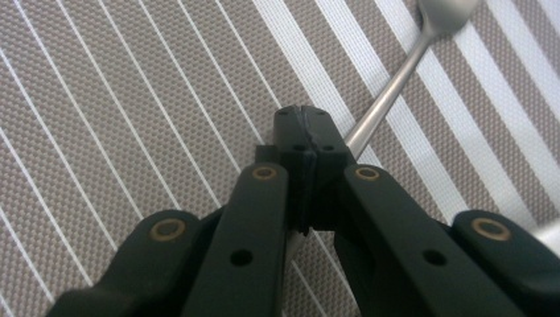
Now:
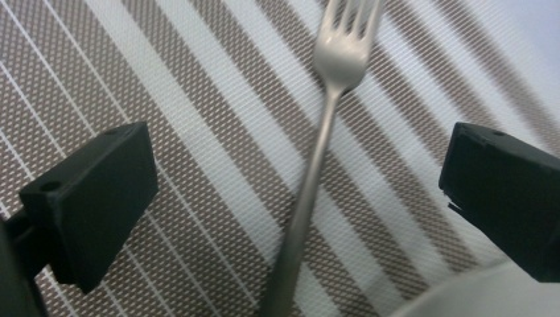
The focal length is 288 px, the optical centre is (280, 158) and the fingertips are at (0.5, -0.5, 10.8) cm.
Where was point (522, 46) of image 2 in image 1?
out of view
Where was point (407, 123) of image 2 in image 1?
[507, 84]
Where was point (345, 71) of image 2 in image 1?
[447, 14]
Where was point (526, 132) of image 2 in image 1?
out of view
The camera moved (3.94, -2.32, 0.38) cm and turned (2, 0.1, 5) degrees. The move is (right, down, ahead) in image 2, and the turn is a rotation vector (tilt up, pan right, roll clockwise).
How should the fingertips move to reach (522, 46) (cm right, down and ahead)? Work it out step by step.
In image 1: out of view, so can't triangulate
Depth: about 12.9 cm
Right of the camera: about 11.0 cm
Down from the camera: about -5.1 cm
From the fingertips = (right, down, depth) - fingertips = (11.0, -5.1, 12.9) - (0.5, -0.5, 10.8) = (10.5, -4.6, 2.1) cm
Between the fingers? no
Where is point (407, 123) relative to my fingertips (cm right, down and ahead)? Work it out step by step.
In image 1: (507, 84)
Lens distortion: small
Without the rotation = (507, 84) rotated by (-2, -0.1, -5) degrees = (497, 76)
Parallax in x = 497 - 407 = 90 px
Pixels from centre = 497 - 280 = 217 px
Depth = (focal length * move right - pixels from centre * move ahead) / parallax = (288 * 3.94 - 217 * 0.38) / 90 = (1134.72 - 82.46) / 90 = 1052.26 / 90 = 11.7 cm
Right of the camera = (x - centre x) * depth / focal length = (407 - 280) * 11.7 / 288 = 5.2 cm
Down from the camera = (y - centre y) * depth / focal length = (123 - 158) * 11.7 / 288 = -1.4 cm
From the fingertips = (right, down, depth) - fingertips = (5.2, -1.4, 11.7) - (0.5, -0.5, 10.8) = (4.7, -0.9, 0.9) cm
Between the fingers? maybe
